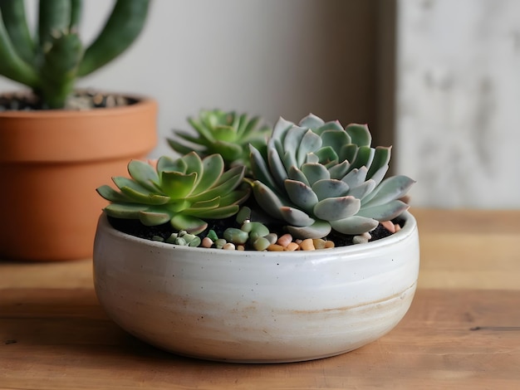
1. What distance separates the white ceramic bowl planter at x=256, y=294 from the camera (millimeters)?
672mm
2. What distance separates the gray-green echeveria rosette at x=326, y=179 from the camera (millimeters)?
697mm
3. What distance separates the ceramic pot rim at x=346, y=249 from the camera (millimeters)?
685mm
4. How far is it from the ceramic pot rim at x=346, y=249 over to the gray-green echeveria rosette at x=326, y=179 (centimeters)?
4.5cm
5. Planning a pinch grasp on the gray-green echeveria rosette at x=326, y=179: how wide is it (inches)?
4.0in
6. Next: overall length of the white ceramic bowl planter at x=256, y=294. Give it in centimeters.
18.9cm
